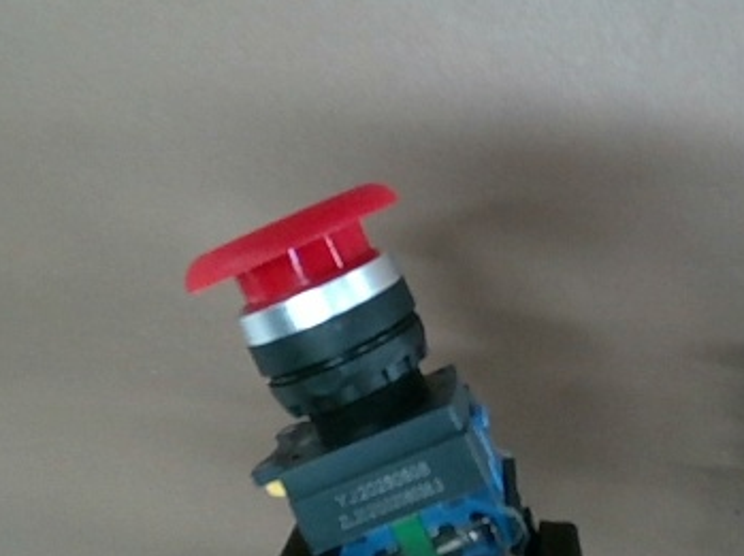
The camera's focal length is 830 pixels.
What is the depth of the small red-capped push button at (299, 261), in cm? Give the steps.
True size ≈ 1.2 cm
Opposite edges: (282, 220), (311, 287)
Apparent size = √((311 - 282)² + (287 - 220)²) = 73 px
Distance from the camera = focal length × true size / apparent size = 830 × 1.2 / 73 = 13.6 cm
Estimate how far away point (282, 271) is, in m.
0.14
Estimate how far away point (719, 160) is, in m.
0.23
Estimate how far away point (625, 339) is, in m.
0.24
